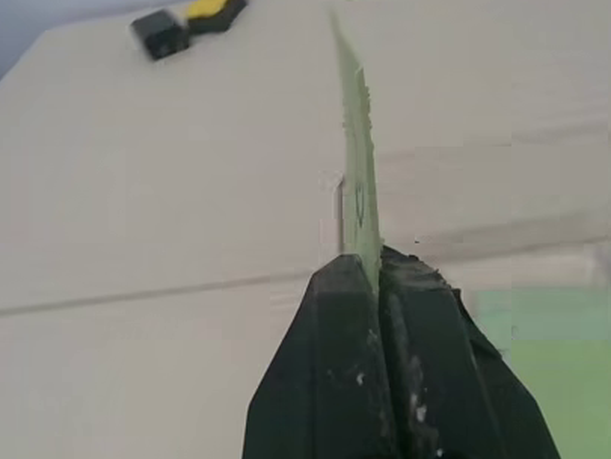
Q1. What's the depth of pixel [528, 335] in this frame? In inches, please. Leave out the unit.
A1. 8.1

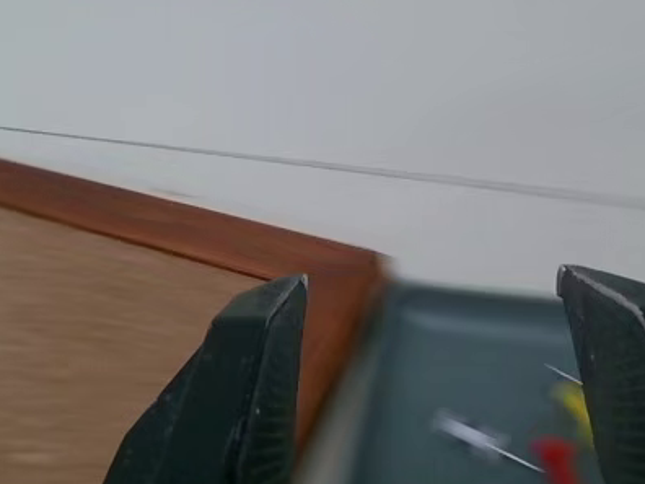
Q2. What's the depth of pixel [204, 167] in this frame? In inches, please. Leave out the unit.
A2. 9.5

